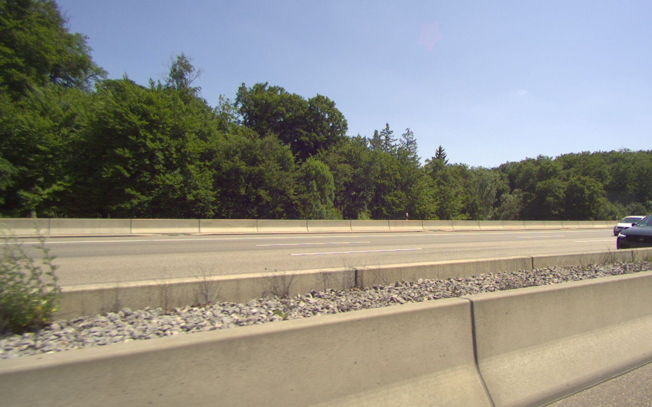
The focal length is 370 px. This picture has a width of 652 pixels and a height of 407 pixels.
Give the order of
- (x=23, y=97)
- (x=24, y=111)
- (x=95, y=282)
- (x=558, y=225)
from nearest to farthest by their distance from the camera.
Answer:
(x=95, y=282) → (x=24, y=111) → (x=23, y=97) → (x=558, y=225)

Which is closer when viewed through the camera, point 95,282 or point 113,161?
point 95,282

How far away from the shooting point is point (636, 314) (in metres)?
3.99

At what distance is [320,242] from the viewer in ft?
53.5

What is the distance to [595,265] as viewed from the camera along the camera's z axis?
6.08 metres

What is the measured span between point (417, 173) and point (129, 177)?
54.7 meters

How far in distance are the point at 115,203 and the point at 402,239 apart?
26341mm

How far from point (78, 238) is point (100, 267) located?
9107 millimetres

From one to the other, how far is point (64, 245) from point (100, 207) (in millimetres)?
28066

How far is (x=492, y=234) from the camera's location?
23.7 meters

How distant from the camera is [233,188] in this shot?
3919 centimetres

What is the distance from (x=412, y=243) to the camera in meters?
16.5

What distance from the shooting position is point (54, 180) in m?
34.7

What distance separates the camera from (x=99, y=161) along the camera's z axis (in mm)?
35079

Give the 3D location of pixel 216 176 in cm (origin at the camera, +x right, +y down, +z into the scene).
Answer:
(-1172, -278, 4081)

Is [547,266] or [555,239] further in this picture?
[555,239]

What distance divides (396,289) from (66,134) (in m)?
40.4

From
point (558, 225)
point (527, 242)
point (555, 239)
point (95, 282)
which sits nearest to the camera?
point (95, 282)

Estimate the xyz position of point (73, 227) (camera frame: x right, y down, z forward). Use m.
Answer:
(-12.75, 1.20, 19.41)

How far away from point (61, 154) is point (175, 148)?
11377 mm

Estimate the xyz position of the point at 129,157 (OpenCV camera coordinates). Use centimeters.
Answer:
(-1722, -390, 3359)

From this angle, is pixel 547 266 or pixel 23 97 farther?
pixel 23 97

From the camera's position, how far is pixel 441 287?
4.32 meters
